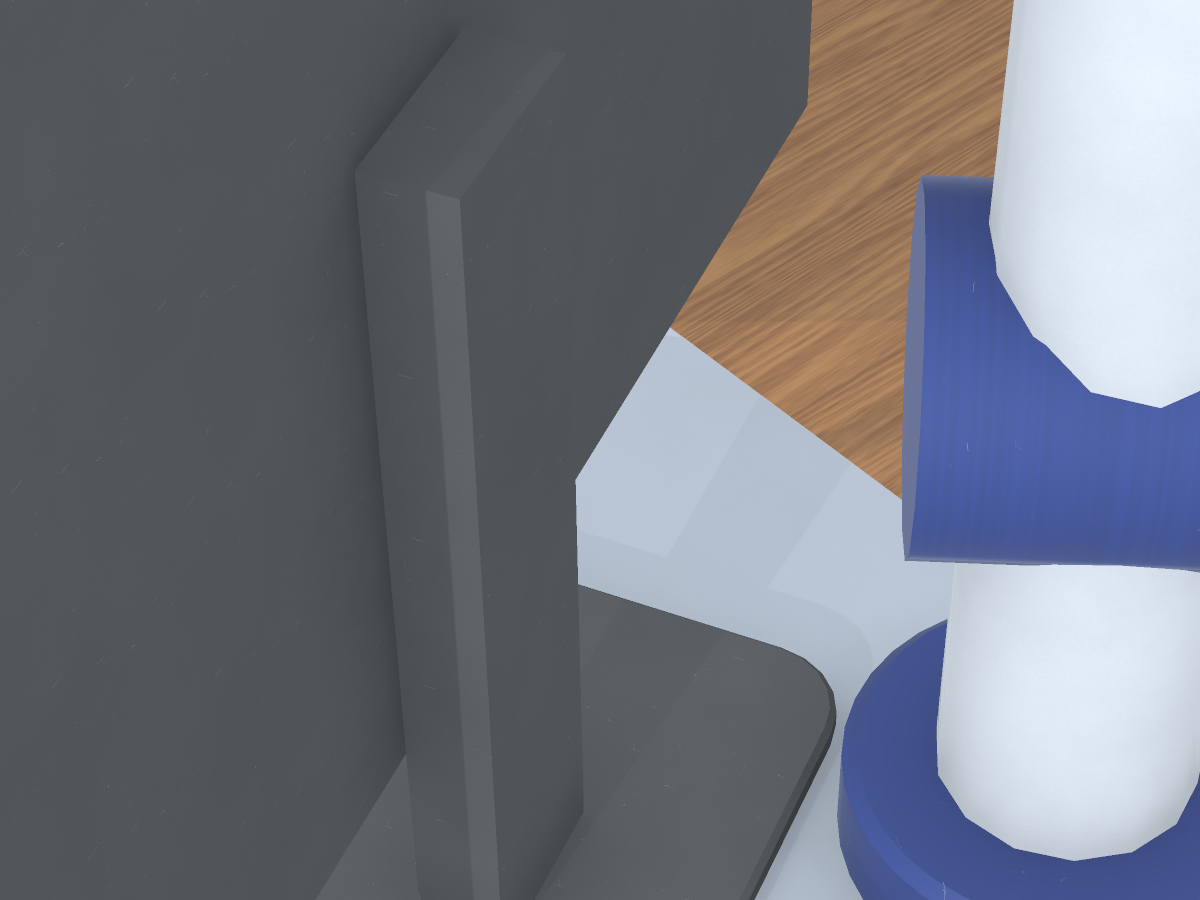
Depth-wise, which is further back, the point at (x=1090, y=734) or the point at (x=587, y=570)? the point at (x=587, y=570)
How far is the point at (x=621, y=731) from where the picture was taken? 0.885 m
Which is farther out, the point at (x=640, y=393) or the point at (x=1147, y=591)? the point at (x=640, y=393)
